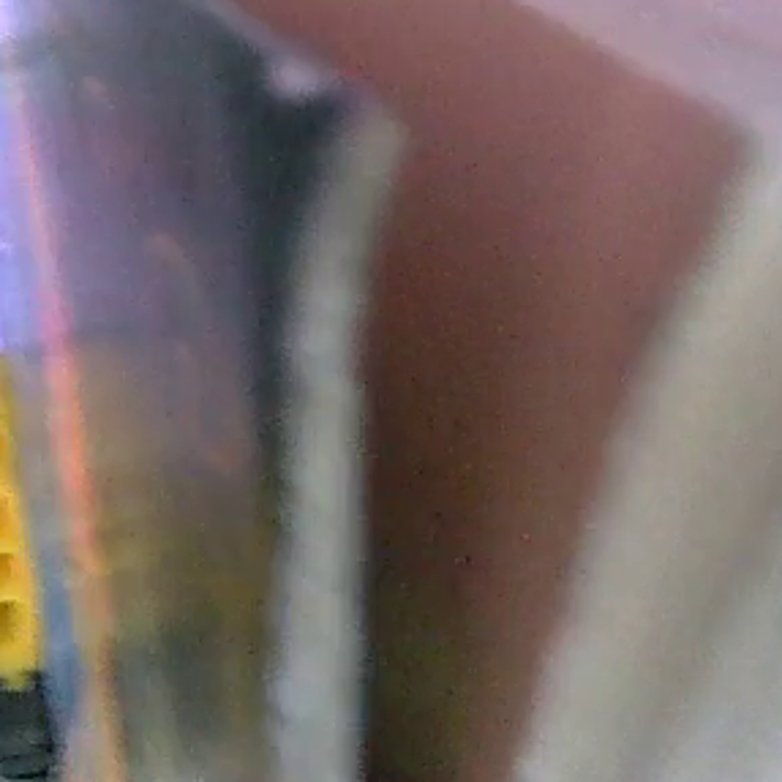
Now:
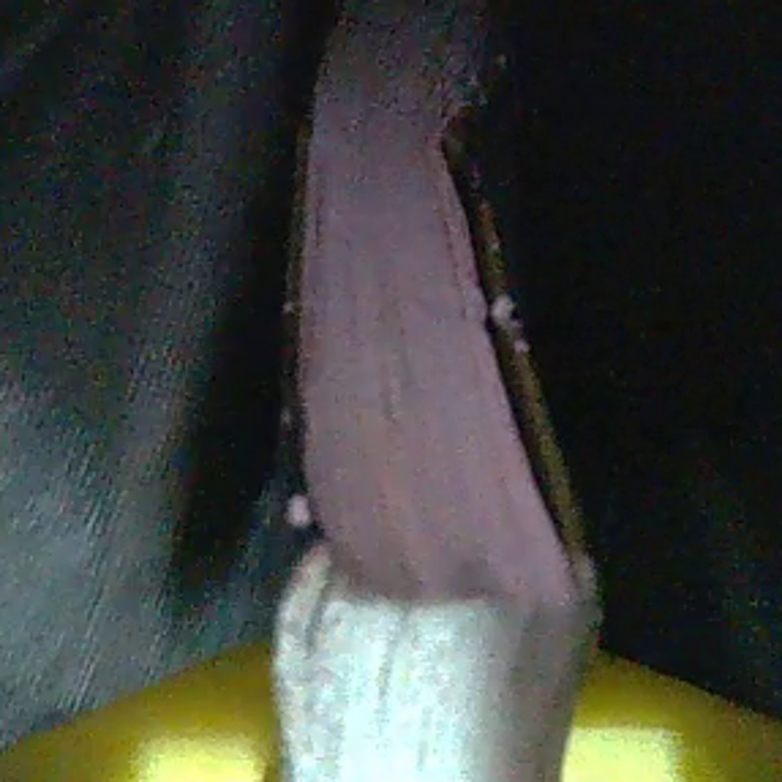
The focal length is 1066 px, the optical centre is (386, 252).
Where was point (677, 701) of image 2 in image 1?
on the gripper
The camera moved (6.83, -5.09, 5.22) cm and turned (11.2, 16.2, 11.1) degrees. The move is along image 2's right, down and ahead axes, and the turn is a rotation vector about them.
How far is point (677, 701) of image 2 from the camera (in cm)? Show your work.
In image 1: it moves with the camera, so can't triangulate
Estimated depth ≈ 7.2 cm
